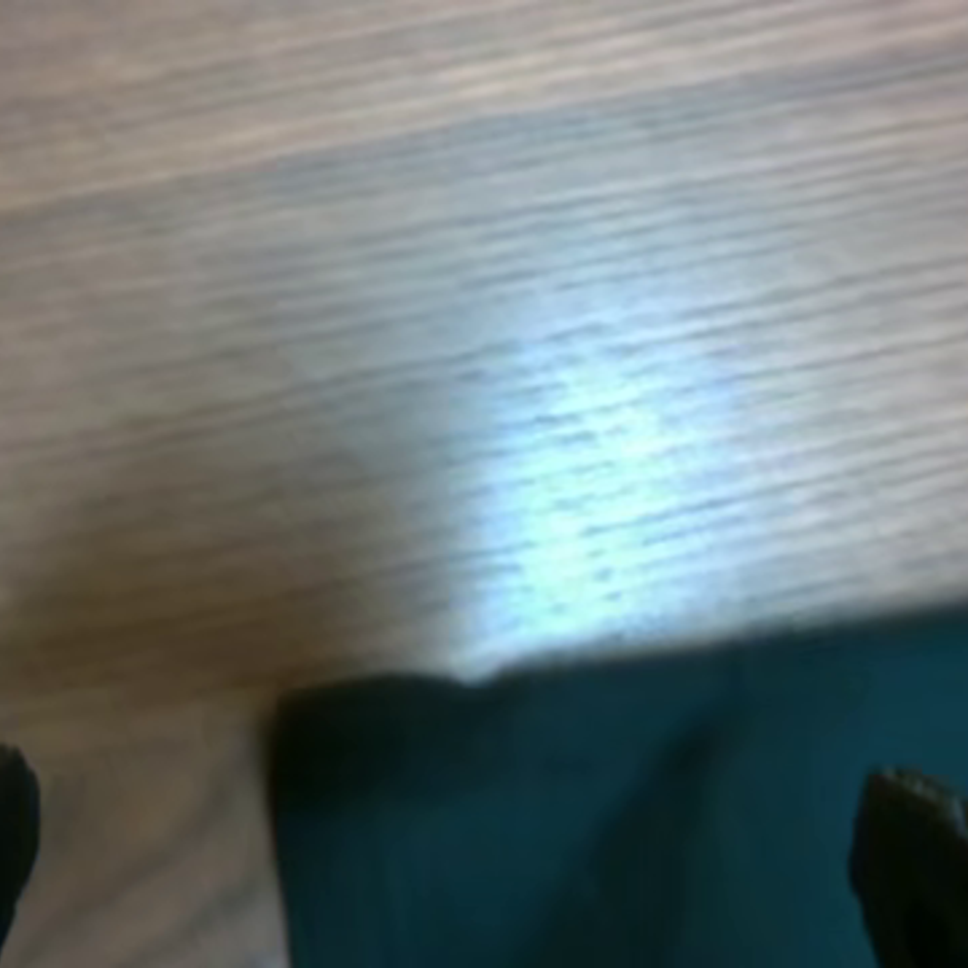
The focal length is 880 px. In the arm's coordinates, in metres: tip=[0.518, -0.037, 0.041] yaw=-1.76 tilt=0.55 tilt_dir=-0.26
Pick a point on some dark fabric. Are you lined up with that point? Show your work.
Dark fabric: pixel (584, 818)
Going straight down, the gripper lands at: (433, 722)
Gap right in the image ≈ 0.024 m
Gap up in the image ≈ -0.016 m
Image right, in the arm's axes = (cos(yaw), sin(yaw)) = (cos(-1.76), sin(-1.76)) = (-0.188, -0.982)
Image up, in the arm's axes = (-sin(yaw), cos(yaw)) = (0.982, -0.188)
Move = gap right × image right + gap up × image up = 0.024 × (-0.188, -0.982) + (-0.016) × (0.982, -0.188) = (-0.020, -0.021) m
Goal = tip + move = (0.518, -0.037) + (-0.020, -0.021) = (0.498, -0.058) m
Distance to move = √((-0.020)² + (-0.021)²) = 0.029 m
Lined up (within 0.02 m)? 0.029 ≥ 0.02, so no
